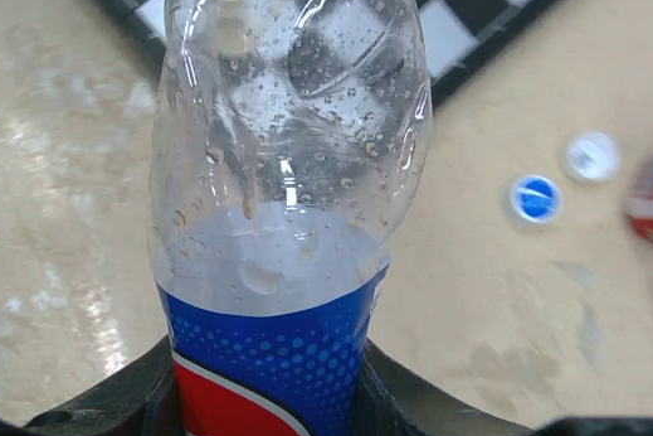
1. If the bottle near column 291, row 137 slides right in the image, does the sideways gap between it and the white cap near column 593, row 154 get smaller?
Yes.
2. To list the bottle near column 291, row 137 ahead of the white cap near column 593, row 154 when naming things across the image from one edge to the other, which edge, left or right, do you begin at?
Left.
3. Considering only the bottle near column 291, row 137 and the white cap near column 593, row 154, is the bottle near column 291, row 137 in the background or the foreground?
The foreground.
